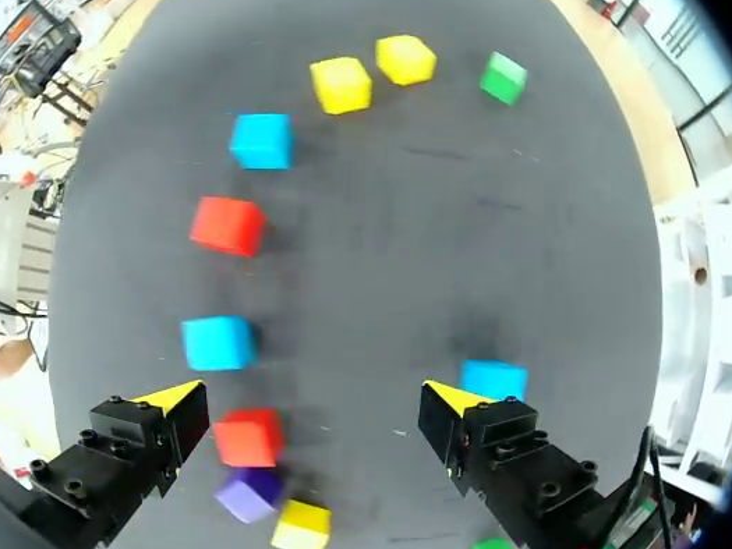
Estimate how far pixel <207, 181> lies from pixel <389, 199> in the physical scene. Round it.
13 cm

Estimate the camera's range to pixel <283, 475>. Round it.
17 cm

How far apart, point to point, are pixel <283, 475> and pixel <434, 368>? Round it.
13 cm

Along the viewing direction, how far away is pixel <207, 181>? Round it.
19 cm

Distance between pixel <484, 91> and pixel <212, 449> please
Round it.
37 cm

